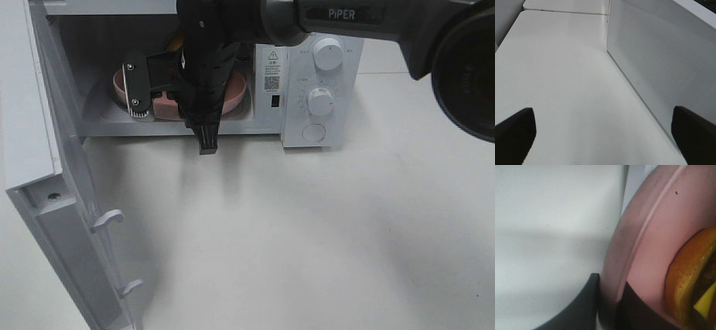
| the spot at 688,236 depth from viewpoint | 5.6 inches |
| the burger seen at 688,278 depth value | 5.1 inches |
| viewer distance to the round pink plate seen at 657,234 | 4.8 inches |
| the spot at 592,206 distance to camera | 7.5 inches |
